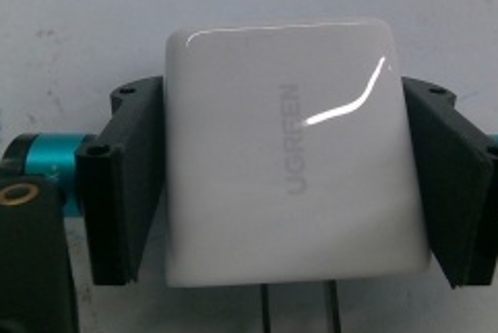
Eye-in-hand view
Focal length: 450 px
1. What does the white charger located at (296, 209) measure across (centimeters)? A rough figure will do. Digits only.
4
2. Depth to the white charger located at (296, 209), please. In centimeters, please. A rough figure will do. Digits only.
8
